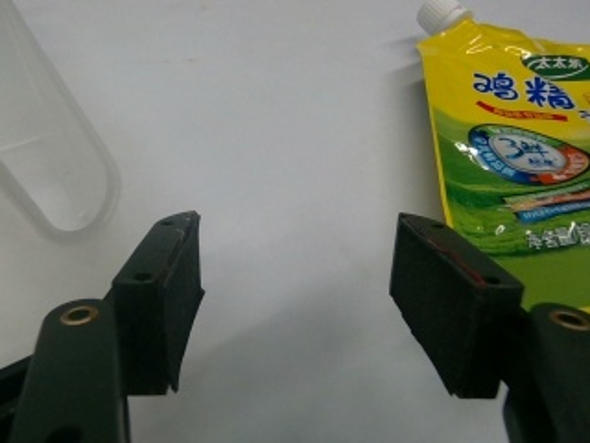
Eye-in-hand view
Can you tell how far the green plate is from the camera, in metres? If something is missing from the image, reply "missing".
missing

